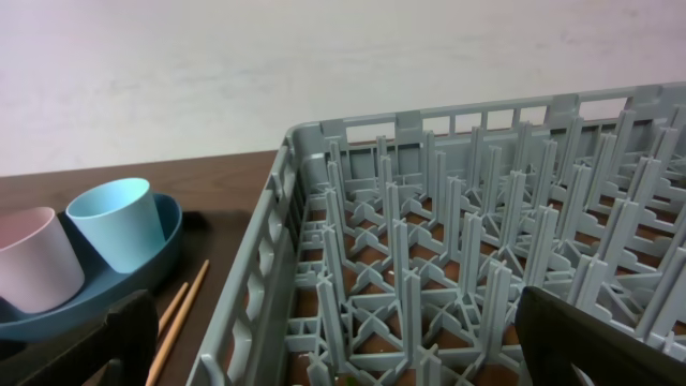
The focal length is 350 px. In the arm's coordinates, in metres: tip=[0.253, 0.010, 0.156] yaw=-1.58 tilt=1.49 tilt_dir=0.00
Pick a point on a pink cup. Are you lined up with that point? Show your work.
Pink cup: at (41, 272)
Going straight down, the gripper lands: below the image
Gap right in the image ~ -0.293 m
Gap up in the image ~ 0.170 m
Image right, in the arm's axes = (cos(yaw), sin(yaw)) = (cos(-1.58), sin(-1.58)) = (-0.009, -1.000)
Image up, in the arm's axes = (-sin(yaw), cos(yaw)) = (1.000, -0.009)
Move = gap right * image right + gap up * image up = -0.293 * (-0.009, -1.000) + 0.170 * (1.000, -0.009) = (0.173, 0.291) m
New position = tip + move = (0.253, 0.010) + (0.173, 0.291) = (0.426, 0.301) m
Length of the move = sqrt(0.173**2 + 0.291**2) = 0.339 m
Lined up (within 0.02 m)? 0.339 >= 0.02, so no
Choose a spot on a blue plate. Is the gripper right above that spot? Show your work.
Blue plate: at (115, 287)
Going straight down, the gripper lands: below the image
Gap right in the image ~ -0.212 m
Gap up in the image ~ 0.150 m
Image right, in the arm's axes = (cos(yaw), sin(yaw)) = (cos(-1.58), sin(-1.58)) = (-0.009, -1.000)
Image up, in the arm's axes = (-sin(yaw), cos(yaw)) = (1.000, -0.009)
Move = gap right * image right + gap up * image up = -0.212 * (-0.009, -1.000) + 0.150 * (1.000, -0.009) = (0.152, 0.211) m
New position = tip + move = (0.253, 0.010) + (0.152, 0.211) = (0.405, 0.221) m
Length of the move = sqrt(0.152**2 + 0.211**2) = 0.260 m
Lined up (within 0.02 m)? 0.260 >= 0.02, so no
